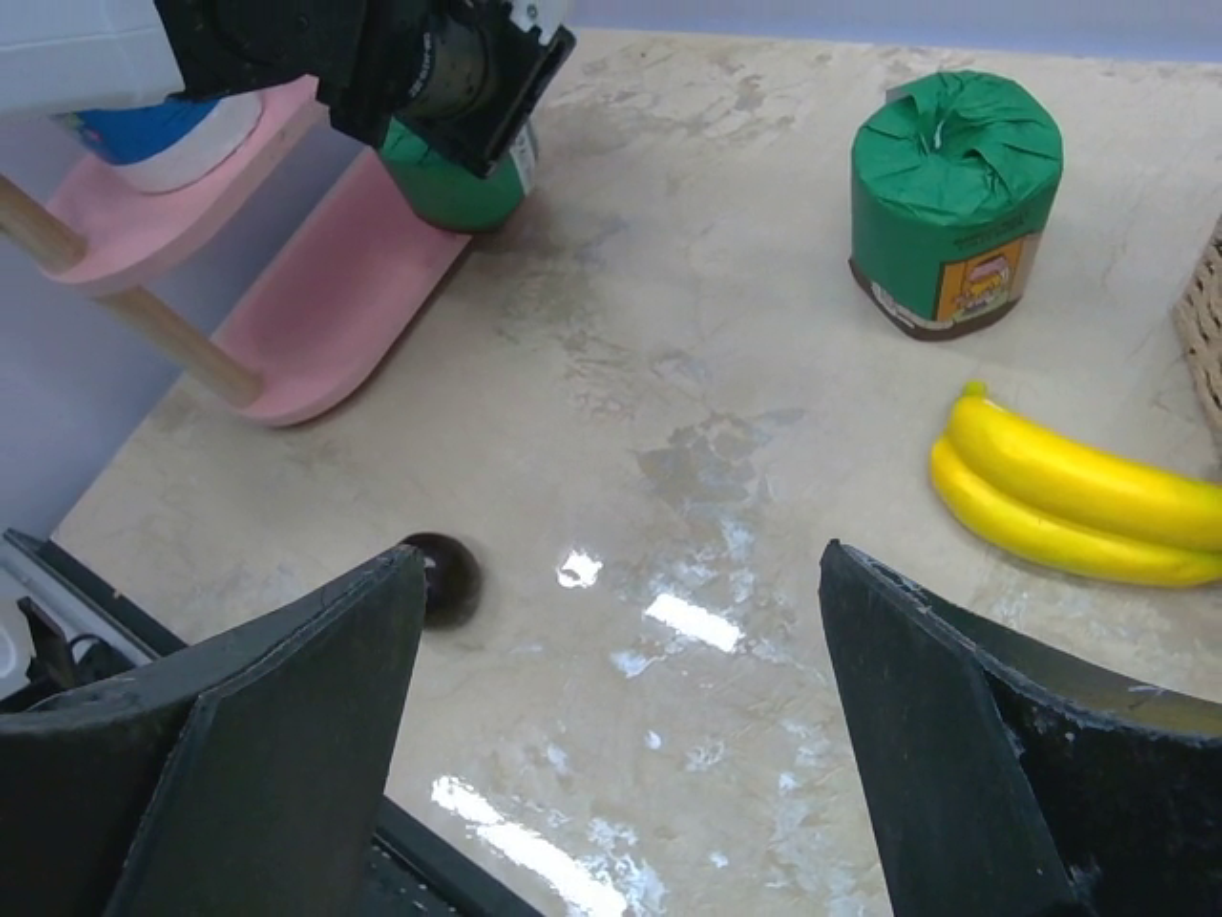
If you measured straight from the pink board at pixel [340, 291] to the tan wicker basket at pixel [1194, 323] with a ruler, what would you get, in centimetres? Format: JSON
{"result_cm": 62.5}
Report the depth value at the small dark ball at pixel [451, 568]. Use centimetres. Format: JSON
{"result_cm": 47.1}
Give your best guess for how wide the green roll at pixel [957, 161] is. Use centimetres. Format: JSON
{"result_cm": 10.8}
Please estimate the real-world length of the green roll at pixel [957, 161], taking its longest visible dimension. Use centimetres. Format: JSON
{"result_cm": 15.3}
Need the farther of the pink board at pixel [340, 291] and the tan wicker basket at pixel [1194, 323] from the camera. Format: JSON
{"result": "pink board"}
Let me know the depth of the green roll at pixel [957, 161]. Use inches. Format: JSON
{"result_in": 16.2}
